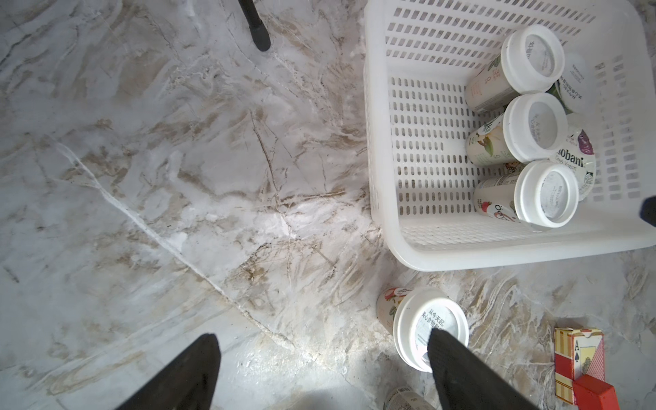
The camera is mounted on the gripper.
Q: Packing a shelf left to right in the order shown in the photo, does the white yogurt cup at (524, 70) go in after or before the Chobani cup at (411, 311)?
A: after
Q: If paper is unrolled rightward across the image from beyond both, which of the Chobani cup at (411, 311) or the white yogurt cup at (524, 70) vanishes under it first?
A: the Chobani cup
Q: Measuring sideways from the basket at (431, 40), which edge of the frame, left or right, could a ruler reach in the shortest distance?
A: right
